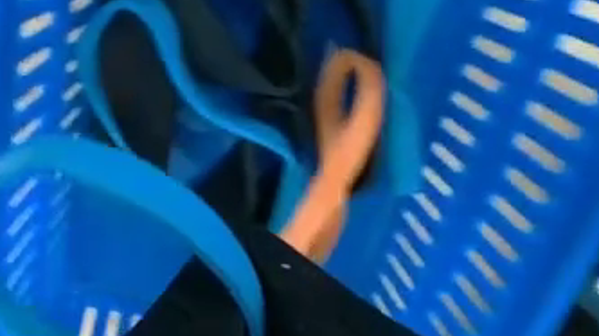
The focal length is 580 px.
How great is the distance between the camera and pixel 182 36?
0.116 m

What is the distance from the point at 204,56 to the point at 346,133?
0.117ft

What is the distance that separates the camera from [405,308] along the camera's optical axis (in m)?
0.165

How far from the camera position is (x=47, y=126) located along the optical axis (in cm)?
11.7

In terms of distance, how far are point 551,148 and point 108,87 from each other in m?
0.092

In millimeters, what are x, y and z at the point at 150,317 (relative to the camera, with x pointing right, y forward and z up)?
(-18, 68, -18)

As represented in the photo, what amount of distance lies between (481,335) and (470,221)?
0.082ft

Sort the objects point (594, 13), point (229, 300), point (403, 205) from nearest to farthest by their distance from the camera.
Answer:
1. point (229, 300)
2. point (594, 13)
3. point (403, 205)

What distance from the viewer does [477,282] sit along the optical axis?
140 millimetres

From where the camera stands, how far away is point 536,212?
12.7 cm

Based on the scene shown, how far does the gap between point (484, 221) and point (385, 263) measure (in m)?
0.042

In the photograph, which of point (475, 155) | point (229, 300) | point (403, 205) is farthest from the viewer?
point (403, 205)

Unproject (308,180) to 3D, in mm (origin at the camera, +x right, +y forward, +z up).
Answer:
(2, 141, -3)

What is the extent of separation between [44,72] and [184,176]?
0.056 m

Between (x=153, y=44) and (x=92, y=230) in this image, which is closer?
(x=153, y=44)

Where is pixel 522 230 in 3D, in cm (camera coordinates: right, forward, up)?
(4.5, 13.0, -1.3)

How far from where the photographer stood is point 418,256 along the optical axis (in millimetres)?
162

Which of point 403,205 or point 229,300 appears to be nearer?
point 229,300

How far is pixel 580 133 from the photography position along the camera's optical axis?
0.119m

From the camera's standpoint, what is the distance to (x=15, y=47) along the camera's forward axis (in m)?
0.091

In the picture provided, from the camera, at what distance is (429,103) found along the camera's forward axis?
0.157m

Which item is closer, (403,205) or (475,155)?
(475,155)

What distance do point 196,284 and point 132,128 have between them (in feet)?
0.213
